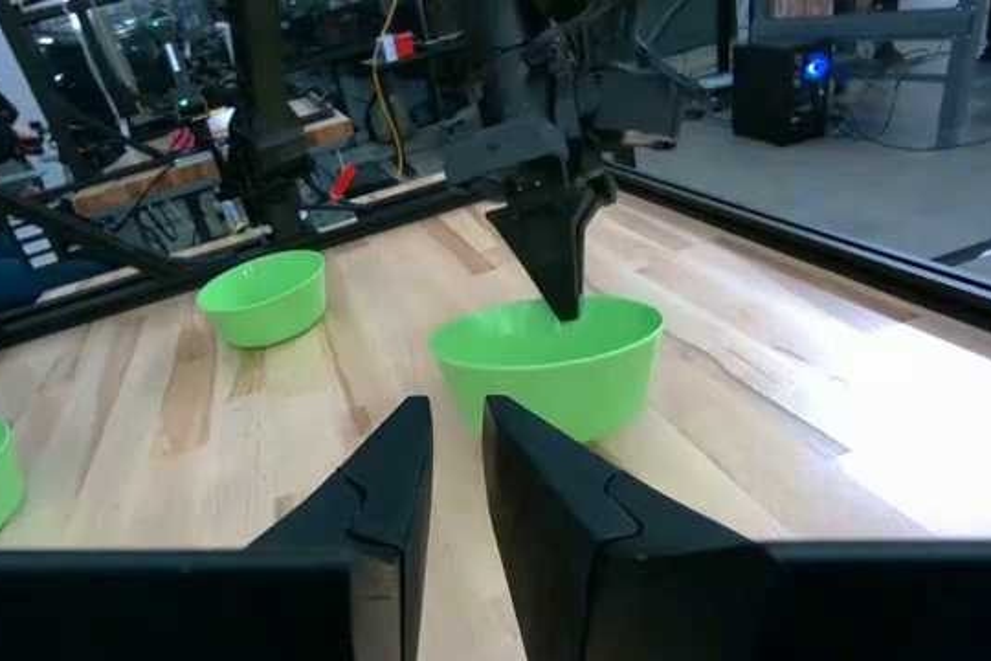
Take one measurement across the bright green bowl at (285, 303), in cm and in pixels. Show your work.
True size ≈ 9.8 cm
Edges: (214, 322), (323, 278)
Size in the image = √((323 − 214)² + (322 − 278)²) = 118 px
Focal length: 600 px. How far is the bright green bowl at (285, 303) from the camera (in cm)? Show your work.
Depth = focal length × true size / size in the image = 600 × 9.8 / 118 = 49.8 cm
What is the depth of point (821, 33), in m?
2.845
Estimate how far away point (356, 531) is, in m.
0.061
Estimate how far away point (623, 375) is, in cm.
26.3
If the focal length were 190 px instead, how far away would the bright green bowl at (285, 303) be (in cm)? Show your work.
Depth = focal length × true size / size in the image = 190 × 9.8 / 118 = 15.8 cm
